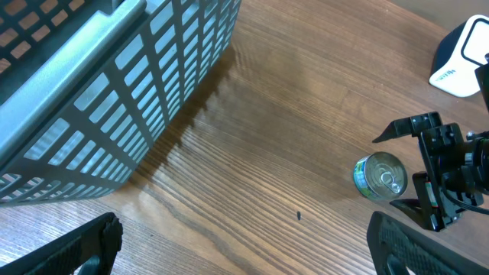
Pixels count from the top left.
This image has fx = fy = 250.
[INFO] the can distance along gripper axis (cm): 24.2
[INFO] the can horizontal side vs hand: right
